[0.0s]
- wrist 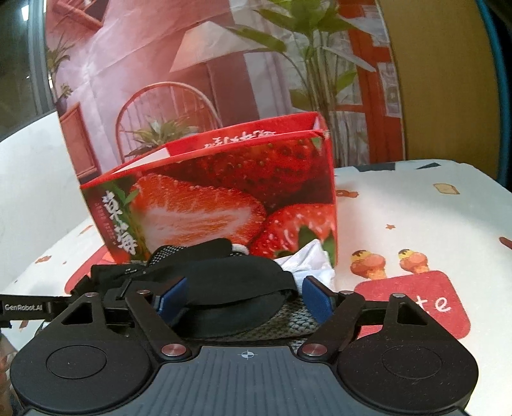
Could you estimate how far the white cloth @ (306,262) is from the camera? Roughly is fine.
180 millimeters.
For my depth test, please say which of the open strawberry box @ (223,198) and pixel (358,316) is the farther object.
The open strawberry box @ (223,198).
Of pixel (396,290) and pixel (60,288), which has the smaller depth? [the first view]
Pixel (396,290).
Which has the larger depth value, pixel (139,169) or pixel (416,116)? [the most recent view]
Pixel (416,116).
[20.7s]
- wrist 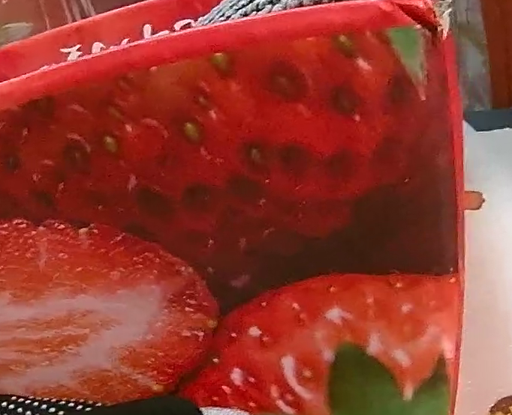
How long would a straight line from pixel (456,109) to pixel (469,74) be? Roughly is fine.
493 millimeters.
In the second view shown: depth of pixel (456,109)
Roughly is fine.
112 millimeters.
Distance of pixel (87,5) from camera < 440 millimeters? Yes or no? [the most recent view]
No.
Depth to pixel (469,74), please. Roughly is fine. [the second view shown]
552 millimeters.
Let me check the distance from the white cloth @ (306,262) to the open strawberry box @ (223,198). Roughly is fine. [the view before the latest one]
91 millimeters.
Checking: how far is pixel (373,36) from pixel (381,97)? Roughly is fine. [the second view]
12 millimeters.
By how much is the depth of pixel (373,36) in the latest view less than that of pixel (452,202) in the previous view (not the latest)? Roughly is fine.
153 millimeters.
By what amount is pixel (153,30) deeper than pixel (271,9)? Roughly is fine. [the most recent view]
201 millimeters.
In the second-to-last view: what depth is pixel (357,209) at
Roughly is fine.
309 millimeters.
